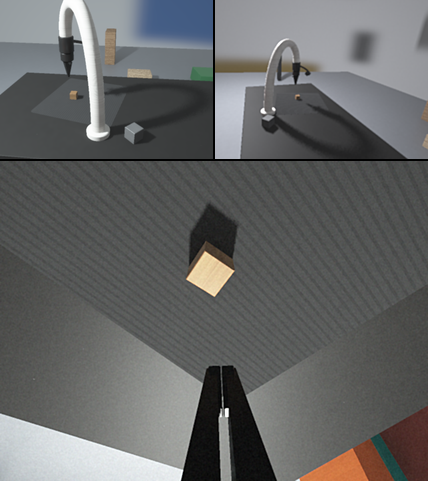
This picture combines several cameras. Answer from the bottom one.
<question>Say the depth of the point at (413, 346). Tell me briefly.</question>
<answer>From the viewpoint of this photo, the point at (413, 346) is 30.3 cm away.</answer>
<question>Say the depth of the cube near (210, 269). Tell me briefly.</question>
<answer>From the viewpoint of this photo, the cube near (210, 269) is 21.4 cm away.</answer>
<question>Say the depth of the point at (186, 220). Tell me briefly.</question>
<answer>From the viewpoint of this photo, the point at (186, 220) is 22.2 cm away.</answer>
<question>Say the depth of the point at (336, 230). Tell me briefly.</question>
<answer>From the viewpoint of this photo, the point at (336, 230) is 22.6 cm away.</answer>
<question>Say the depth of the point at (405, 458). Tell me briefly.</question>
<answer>From the viewpoint of this photo, the point at (405, 458) is 136.3 cm away.</answer>
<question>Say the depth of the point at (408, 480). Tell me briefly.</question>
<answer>From the viewpoint of this photo, the point at (408, 480) is 130.9 cm away.</answer>
